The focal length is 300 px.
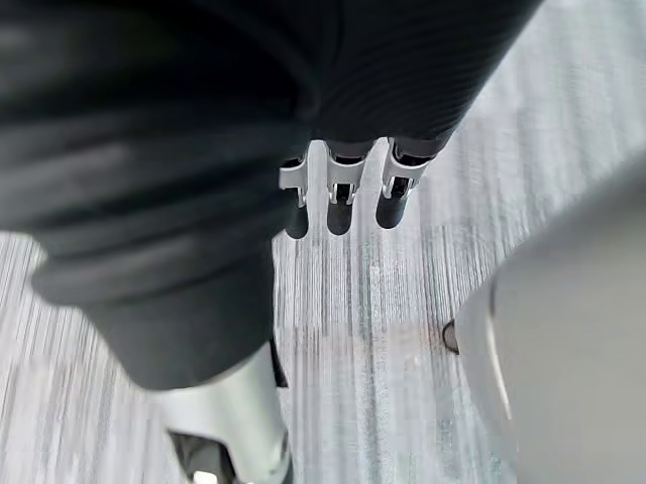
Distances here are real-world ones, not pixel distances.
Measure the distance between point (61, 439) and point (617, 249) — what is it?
106.9 cm

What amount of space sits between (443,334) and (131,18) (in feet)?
1.77

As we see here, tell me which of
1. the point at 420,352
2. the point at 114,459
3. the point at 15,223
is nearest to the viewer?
the point at 15,223

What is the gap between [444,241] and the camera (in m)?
0.53

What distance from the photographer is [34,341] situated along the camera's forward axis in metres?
0.84

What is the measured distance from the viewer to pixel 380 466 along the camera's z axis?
0.49 m

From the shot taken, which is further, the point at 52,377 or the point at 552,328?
the point at 52,377

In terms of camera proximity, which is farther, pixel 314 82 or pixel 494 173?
pixel 494 173

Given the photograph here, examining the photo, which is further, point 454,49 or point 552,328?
point 552,328

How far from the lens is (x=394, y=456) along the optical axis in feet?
1.59

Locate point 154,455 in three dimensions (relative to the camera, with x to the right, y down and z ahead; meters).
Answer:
(-0.331, 0.417, 0.630)

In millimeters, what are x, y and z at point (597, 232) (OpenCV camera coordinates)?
(135, -11, 145)

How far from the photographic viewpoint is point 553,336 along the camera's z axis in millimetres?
135

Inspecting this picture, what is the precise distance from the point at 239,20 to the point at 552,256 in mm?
206

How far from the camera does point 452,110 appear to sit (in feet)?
0.27

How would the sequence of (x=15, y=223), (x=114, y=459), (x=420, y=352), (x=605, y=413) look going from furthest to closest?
1. (x=114, y=459)
2. (x=420, y=352)
3. (x=605, y=413)
4. (x=15, y=223)

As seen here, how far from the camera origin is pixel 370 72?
6.4cm

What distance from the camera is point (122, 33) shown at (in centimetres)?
4.0

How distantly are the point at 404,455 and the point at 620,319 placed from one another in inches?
18.64

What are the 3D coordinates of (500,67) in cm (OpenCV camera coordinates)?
(32.9, -33.3, 53.8)

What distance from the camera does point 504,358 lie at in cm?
16.4

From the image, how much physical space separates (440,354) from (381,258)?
187 millimetres

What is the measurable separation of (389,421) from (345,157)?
0.49 meters
